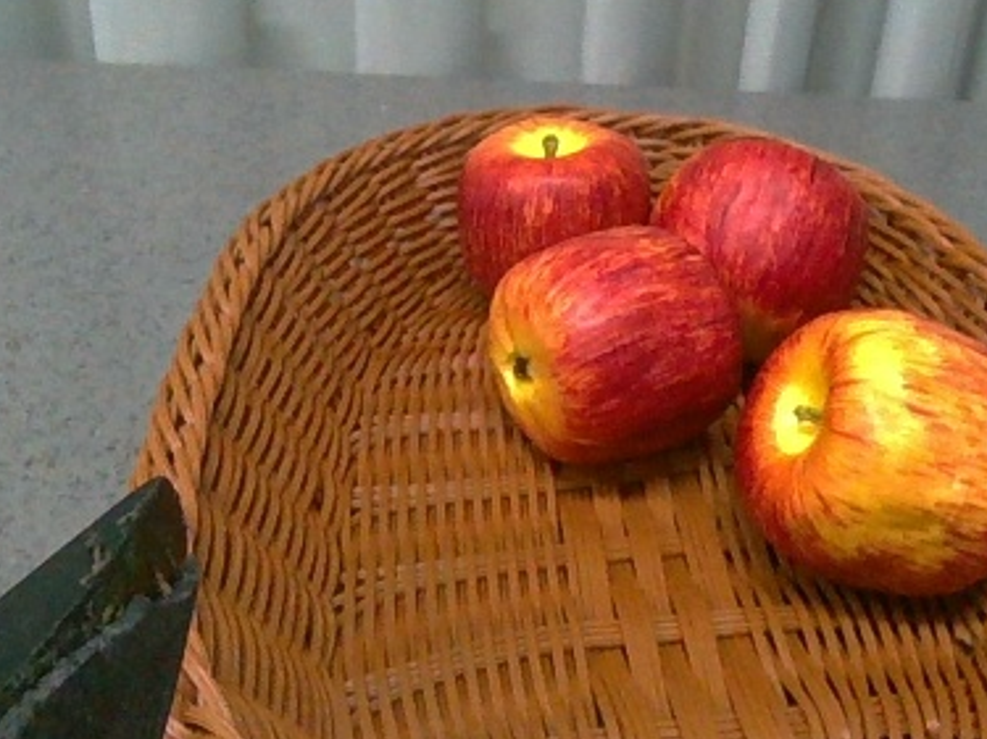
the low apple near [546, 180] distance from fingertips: 24.1 centimeters.
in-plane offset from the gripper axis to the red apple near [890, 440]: Right by 7.5 centimeters, down by 8.3 centimeters.
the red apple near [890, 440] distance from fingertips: 15.4 centimeters.
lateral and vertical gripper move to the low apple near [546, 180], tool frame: Right by 0.1 centimeters, down by 7.6 centimeters.
